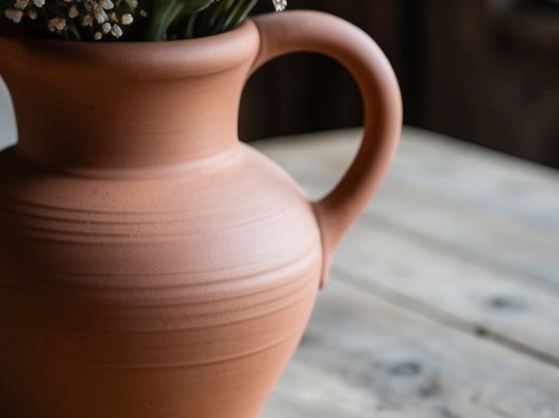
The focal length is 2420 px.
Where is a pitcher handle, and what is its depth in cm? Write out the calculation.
Pixel: (374, 108)
Opposite edges: (318, 11), (323, 283)
Span in the image = sqrt((323 - 318)^2 + (283 - 11)^2) = 272 px
Physical span: about 13.7 cm
Depth = focal length * physical span / span in the image = 2420 * 13.7 / 272 = 121.9 cm
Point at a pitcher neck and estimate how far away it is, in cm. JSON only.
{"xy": [118, 97], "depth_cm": 113.4}
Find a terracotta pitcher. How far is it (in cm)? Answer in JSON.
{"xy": [144, 247], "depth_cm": 111.8}
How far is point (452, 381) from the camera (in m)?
1.333
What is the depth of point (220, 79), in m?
1.157
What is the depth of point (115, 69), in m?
1.124
